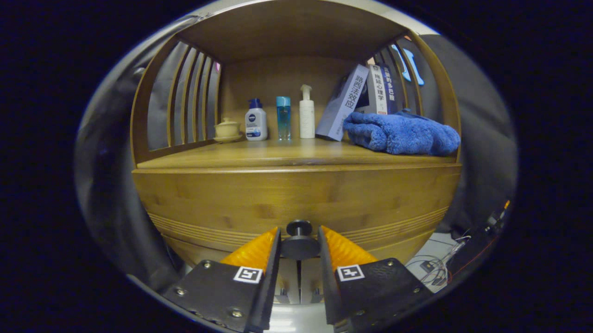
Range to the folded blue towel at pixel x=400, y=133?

14.4 centimetres

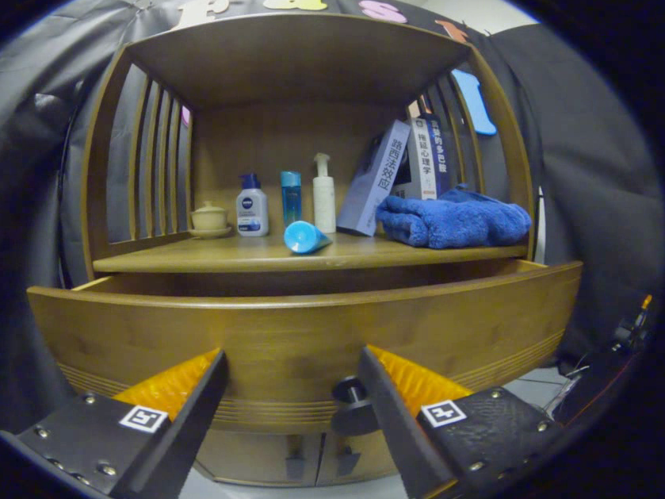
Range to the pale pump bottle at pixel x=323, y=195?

51.0 centimetres

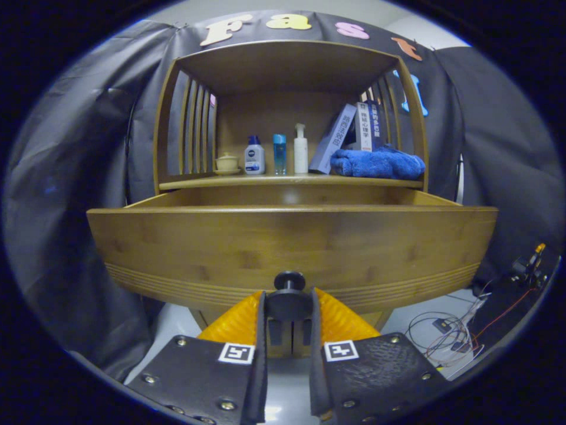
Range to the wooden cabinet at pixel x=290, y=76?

45.4 centimetres

